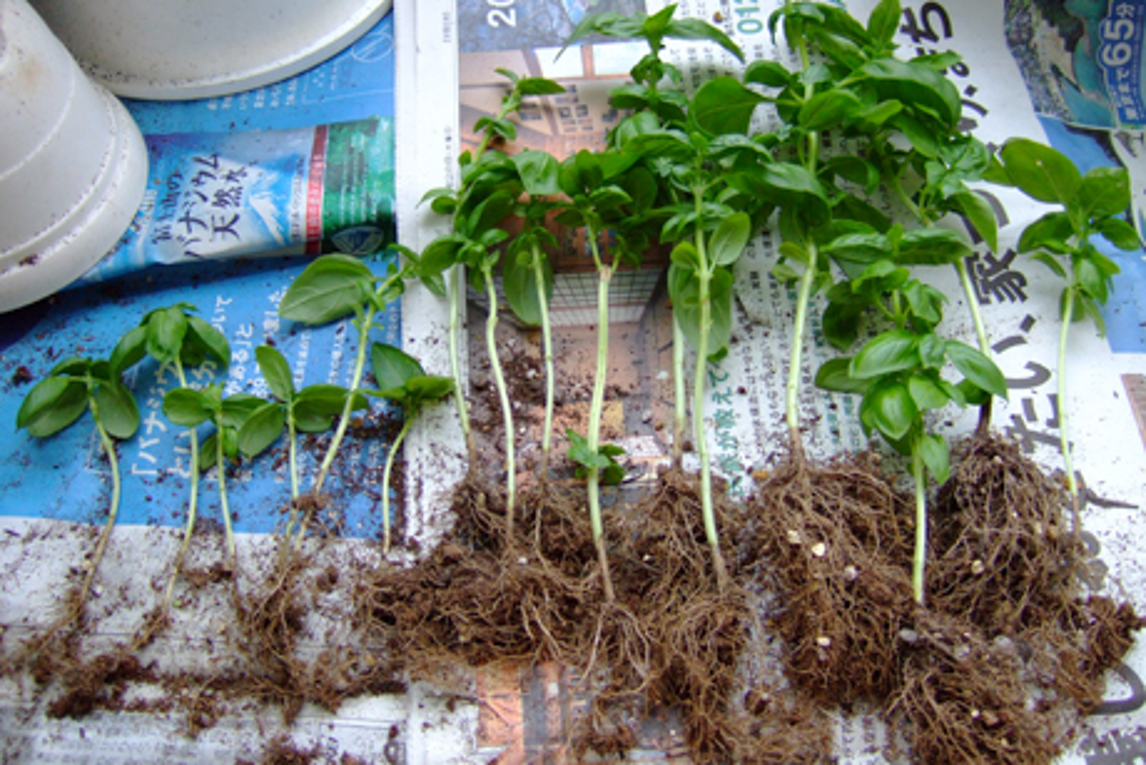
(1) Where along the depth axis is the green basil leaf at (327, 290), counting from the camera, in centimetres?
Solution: 31.4
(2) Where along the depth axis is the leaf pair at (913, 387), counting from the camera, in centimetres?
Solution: 26.7
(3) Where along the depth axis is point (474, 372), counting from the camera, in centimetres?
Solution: 32.5
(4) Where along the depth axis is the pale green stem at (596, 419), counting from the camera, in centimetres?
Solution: 29.6
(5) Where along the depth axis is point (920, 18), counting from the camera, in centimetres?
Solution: 35.7
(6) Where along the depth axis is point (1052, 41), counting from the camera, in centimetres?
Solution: 35.8
